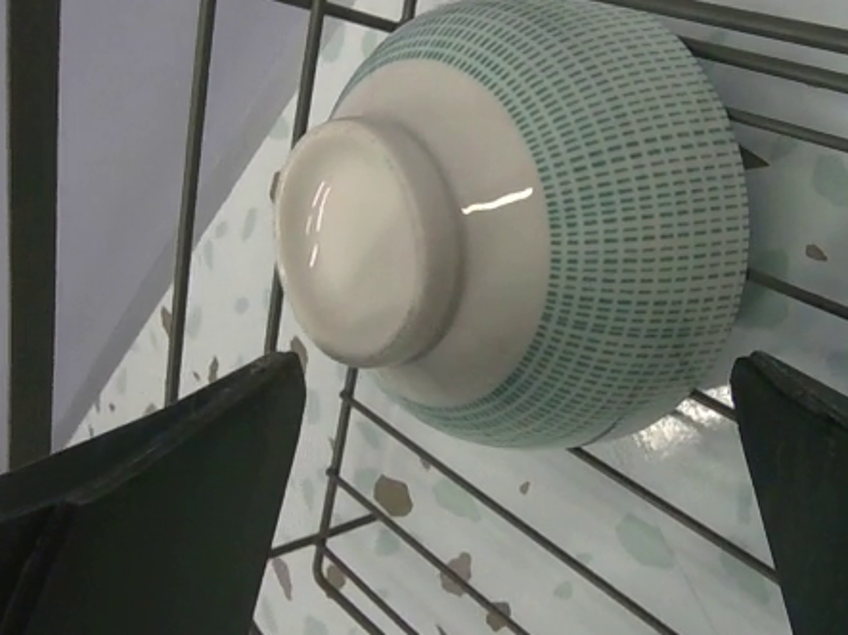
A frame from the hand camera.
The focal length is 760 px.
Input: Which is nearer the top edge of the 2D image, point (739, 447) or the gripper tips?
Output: The gripper tips
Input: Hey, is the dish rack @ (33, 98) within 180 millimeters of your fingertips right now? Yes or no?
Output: Yes
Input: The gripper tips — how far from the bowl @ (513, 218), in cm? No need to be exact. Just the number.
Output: 3
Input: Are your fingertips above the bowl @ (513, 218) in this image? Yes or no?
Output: No
